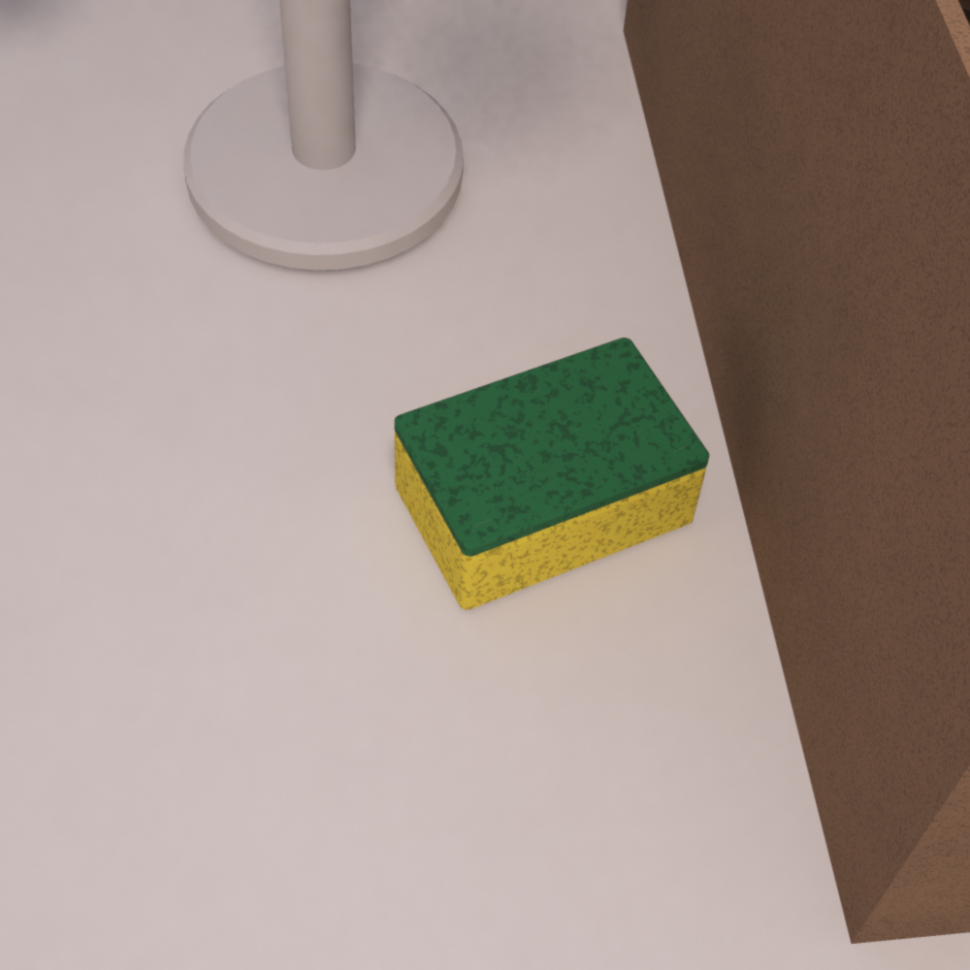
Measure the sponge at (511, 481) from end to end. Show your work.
Real size ≈ 9.3 cm
Opposite edges: (413, 520), (683, 415)
Size in the image = √((683 - 413)² + (520 - 415)²) = 290 px
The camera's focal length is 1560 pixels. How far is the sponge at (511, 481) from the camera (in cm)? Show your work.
Depth = focal length × real size / size in the image = 1560 × 9.3 / 290 = 50.0 cm
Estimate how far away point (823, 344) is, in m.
0.430
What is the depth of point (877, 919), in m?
0.426
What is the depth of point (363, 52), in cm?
65.6
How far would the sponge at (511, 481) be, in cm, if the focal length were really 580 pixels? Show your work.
Depth = focal length × real size / size in the image = 580 × 9.3 / 290 = 18.6 cm
